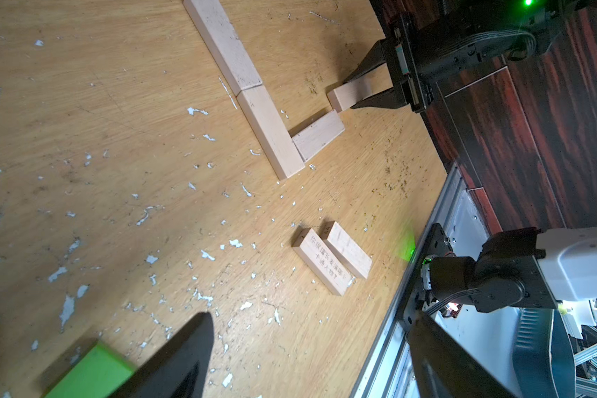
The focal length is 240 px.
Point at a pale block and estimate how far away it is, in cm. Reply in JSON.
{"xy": [309, 247], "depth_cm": 23.6}
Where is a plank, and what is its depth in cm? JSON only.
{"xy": [318, 134], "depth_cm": 27.8}
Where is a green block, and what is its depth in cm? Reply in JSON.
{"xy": [101, 370], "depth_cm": 13.0}
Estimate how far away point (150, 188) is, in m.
0.17
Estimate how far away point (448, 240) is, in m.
0.43
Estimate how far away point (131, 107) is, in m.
0.17
